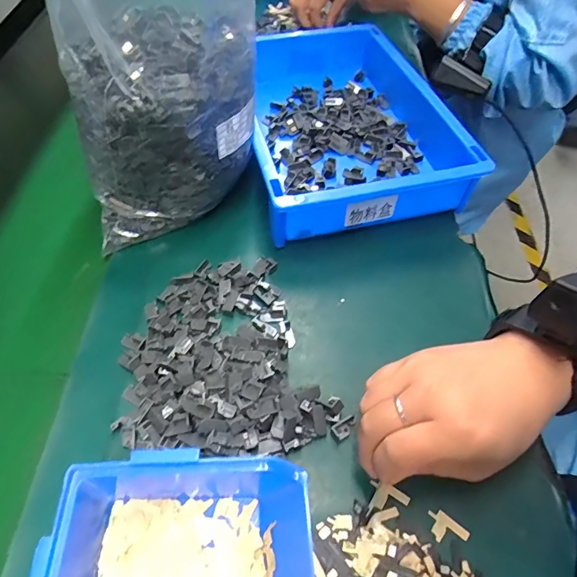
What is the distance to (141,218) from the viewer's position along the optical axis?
418 mm

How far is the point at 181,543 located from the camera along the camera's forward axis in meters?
0.269

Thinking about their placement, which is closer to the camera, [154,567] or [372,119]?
[154,567]

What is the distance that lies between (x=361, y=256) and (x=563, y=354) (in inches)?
8.03

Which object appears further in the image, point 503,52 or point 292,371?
point 503,52

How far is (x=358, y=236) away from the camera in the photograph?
0.432m

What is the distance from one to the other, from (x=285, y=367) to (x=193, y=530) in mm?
129

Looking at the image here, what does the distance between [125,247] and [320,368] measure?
0.743ft

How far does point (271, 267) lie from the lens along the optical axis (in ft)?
1.331

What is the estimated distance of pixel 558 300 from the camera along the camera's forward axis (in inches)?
9.27

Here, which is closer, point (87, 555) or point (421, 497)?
point (87, 555)

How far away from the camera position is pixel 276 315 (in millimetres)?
373

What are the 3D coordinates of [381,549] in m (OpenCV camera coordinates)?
(0.058, 0.163, 0.271)

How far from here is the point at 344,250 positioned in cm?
42.5

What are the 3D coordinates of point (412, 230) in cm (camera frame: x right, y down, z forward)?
(12.6, -5.9, 44.0)

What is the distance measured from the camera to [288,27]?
0.705 m

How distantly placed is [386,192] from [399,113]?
0.188 m

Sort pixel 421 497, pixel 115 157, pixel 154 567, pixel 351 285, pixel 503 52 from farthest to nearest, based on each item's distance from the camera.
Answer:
1. pixel 503 52
2. pixel 351 285
3. pixel 115 157
4. pixel 421 497
5. pixel 154 567

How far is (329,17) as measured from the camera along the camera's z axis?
0.734 m

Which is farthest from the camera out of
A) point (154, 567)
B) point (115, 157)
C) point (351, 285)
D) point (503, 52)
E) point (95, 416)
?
point (503, 52)

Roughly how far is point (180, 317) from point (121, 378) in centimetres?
6.6

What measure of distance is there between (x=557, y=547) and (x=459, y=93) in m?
0.508

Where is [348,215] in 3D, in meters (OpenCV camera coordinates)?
(0.057, -0.069, 0.414)
